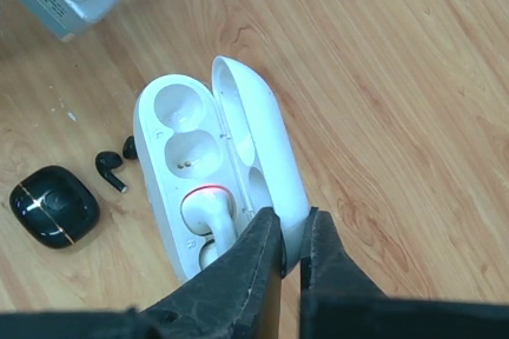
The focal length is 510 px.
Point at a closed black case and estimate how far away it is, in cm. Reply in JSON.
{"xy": [53, 206], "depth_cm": 32.7}
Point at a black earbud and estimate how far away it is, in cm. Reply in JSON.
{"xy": [110, 168], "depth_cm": 36.2}
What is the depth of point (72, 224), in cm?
33.0
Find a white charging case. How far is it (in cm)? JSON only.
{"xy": [191, 166], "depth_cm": 15.0}
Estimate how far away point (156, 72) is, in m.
0.400
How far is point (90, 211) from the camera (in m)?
0.339
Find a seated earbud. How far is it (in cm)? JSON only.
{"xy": [206, 206], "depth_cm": 14.3}
